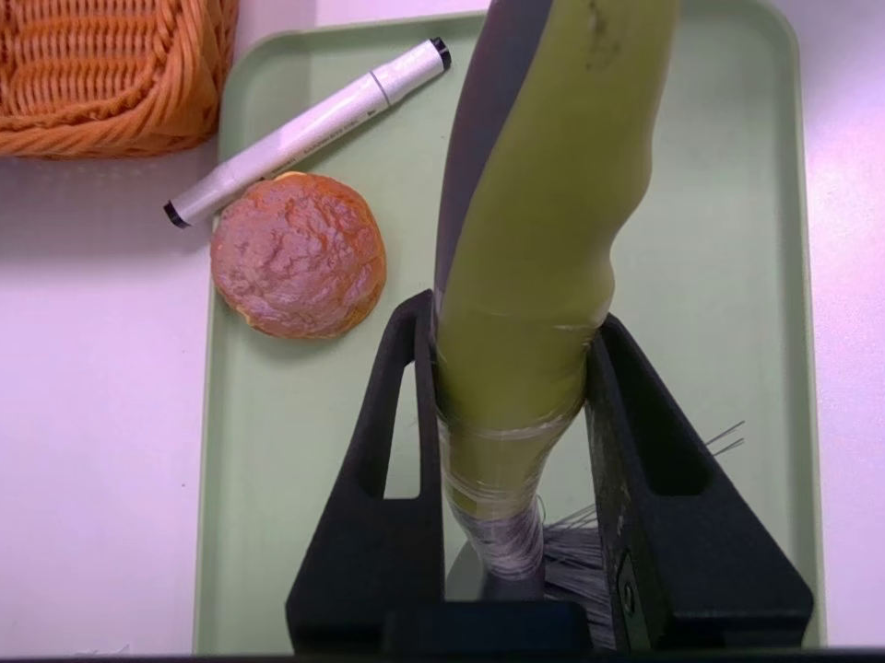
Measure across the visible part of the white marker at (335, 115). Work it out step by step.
Real span ~ 15.0 cm
Endpoints: (169, 218), (446, 48)
Span in the image = sqrt((446 - 169)**2 + (218 - 48)**2) = 325 px
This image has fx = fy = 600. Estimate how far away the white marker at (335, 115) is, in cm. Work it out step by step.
Distance = focal length * real span / span in the image = 600 * 15.0 / 325 = 27.7 cm
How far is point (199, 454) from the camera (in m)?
0.293
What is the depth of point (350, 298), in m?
0.250
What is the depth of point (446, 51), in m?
0.275
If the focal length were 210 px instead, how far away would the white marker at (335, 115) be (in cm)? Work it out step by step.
Distance = focal length * real span / span in the image = 210 * 15.0 / 325 = 9.7 cm
